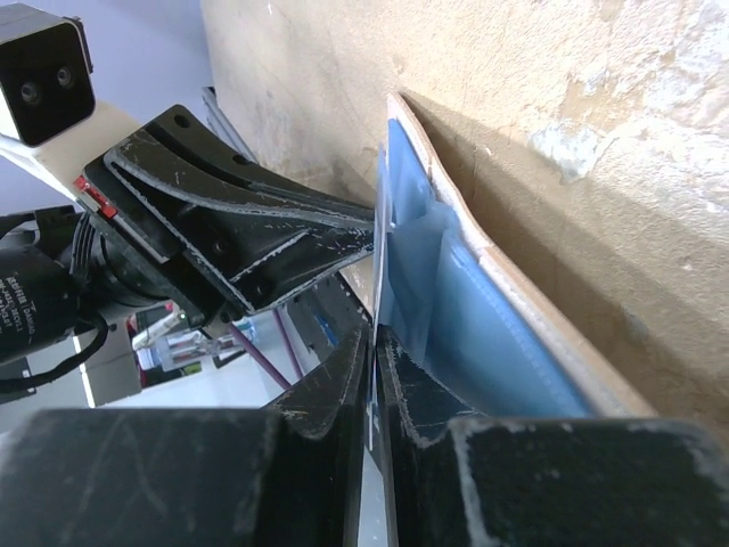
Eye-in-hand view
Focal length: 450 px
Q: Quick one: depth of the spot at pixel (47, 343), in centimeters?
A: 23.1 cm
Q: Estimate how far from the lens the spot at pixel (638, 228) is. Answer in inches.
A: 3.9 in
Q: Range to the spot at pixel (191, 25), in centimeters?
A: 56.0 cm
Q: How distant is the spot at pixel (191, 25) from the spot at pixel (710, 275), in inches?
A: 25.3 in
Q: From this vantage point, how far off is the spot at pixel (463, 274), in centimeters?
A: 14.3 cm
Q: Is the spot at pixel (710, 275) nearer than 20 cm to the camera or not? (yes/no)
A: Yes
